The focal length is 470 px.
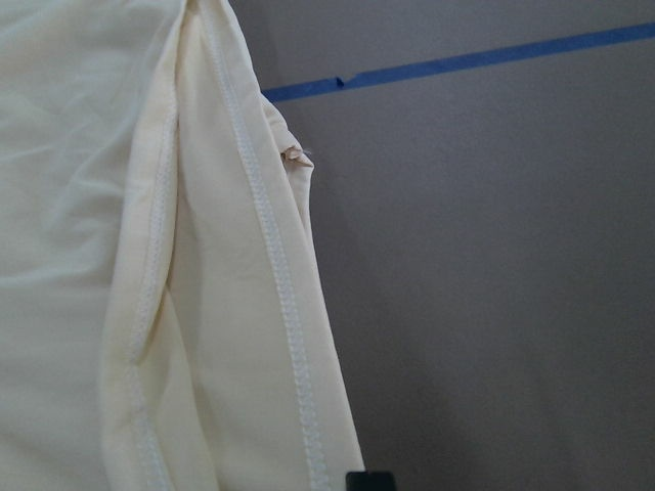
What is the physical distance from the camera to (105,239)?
0.738ft

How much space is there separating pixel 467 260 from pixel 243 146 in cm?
12.1

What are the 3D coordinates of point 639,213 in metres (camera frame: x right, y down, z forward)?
(0.150, -0.015, 0.228)

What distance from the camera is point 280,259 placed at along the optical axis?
201 mm

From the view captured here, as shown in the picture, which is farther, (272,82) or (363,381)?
(272,82)

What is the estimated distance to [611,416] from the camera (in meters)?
0.198

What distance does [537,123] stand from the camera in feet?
0.822

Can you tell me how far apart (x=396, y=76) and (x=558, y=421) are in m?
0.194

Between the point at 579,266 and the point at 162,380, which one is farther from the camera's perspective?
the point at 579,266

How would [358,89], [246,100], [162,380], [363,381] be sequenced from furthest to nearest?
1. [358,89]
2. [246,100]
3. [363,381]
4. [162,380]

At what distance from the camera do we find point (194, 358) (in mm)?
198

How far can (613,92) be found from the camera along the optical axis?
0.253 m

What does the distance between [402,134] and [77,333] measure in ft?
0.617

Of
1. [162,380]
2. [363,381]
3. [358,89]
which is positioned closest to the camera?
[162,380]

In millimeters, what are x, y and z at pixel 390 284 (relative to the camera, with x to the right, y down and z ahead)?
(30, 20, 227)

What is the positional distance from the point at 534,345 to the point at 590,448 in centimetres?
4.6

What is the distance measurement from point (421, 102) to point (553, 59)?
0.256ft

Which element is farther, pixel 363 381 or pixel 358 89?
pixel 358 89

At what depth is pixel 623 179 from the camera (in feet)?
0.771

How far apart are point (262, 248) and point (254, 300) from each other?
0.076ft

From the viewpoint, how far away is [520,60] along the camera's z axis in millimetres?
265

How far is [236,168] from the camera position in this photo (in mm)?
224

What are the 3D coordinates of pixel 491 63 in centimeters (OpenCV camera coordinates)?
(9.2, -10.2, 26.7)
